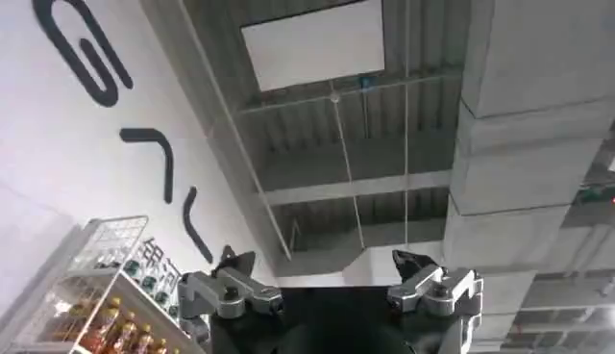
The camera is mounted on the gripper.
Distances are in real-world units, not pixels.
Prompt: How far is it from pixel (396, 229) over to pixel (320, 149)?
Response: It's about 84 cm.

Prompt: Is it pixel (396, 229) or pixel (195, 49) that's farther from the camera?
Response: Pixel (396, 229).

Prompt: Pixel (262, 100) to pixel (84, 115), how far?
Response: roughly 120 cm

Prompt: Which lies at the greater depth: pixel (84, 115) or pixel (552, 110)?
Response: Pixel (552, 110), by depth.

